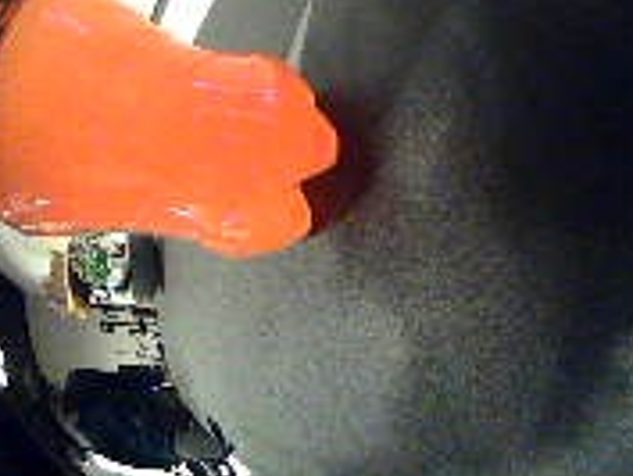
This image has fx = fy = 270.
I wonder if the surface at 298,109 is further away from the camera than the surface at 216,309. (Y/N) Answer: N.
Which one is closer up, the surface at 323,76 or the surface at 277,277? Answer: The surface at 323,76.
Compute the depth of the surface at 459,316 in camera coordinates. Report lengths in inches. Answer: 2.7 inches.
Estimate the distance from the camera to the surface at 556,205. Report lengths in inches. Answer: 1.7 inches.
